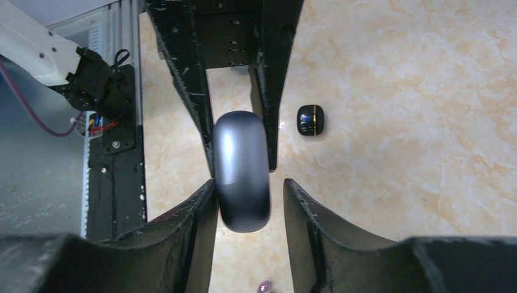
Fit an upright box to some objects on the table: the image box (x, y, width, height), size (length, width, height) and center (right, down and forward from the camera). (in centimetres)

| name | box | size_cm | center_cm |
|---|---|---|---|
| small black cube | [297, 104, 27, 32] | [4.6, 4.2, 2.4] | [8.6, -4.0, 43.4] |

